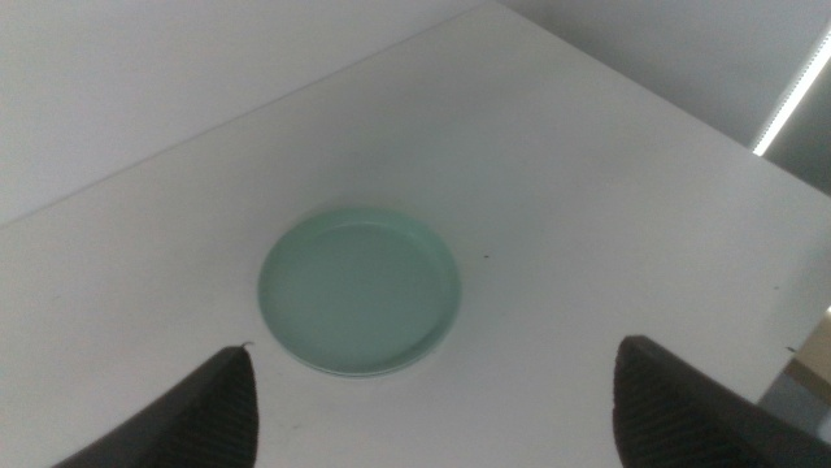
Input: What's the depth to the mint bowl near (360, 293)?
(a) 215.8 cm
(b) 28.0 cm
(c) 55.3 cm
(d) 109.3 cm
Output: c
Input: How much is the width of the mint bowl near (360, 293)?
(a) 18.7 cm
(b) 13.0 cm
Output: a
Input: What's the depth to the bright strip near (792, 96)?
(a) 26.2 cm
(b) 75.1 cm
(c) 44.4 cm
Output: b
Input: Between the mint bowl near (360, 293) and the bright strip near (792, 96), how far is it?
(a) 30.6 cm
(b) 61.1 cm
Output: b
